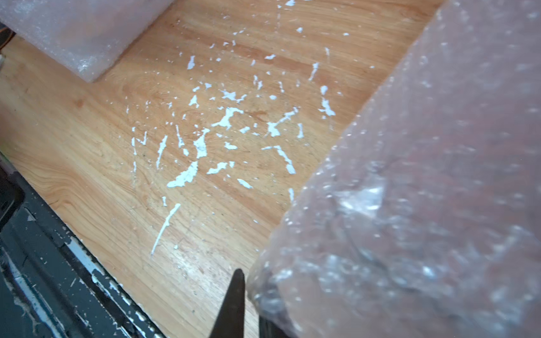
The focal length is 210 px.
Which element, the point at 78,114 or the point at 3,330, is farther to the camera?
the point at 78,114

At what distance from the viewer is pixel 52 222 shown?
234mm

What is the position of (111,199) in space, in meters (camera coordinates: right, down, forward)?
(-0.177, 0.032, 0.225)

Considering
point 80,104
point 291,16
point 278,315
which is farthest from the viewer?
point 80,104

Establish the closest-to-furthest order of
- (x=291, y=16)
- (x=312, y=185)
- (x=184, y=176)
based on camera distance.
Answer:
(x=312, y=185)
(x=184, y=176)
(x=291, y=16)

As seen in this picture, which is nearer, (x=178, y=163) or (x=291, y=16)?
(x=178, y=163)

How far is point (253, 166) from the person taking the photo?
0.680ft

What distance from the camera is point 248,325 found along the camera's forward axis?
17.3cm

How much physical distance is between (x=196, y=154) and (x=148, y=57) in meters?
0.165

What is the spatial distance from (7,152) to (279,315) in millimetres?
438

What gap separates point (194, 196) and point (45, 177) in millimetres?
216

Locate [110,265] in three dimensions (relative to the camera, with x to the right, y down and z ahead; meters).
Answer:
(-0.160, 0.090, 0.205)

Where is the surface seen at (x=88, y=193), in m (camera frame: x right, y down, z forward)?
(-0.212, 0.026, 0.232)

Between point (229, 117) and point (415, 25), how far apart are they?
0.670 feet

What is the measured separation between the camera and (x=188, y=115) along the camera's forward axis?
23.6cm

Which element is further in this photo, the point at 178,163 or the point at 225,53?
the point at 225,53

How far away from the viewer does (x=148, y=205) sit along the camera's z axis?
0.215 meters

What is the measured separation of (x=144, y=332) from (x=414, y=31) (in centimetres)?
36.2

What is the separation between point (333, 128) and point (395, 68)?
79 millimetres

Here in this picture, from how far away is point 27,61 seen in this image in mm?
327

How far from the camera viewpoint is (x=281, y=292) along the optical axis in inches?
6.78

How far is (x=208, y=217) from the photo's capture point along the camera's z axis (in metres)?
0.202

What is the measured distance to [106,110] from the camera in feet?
0.859
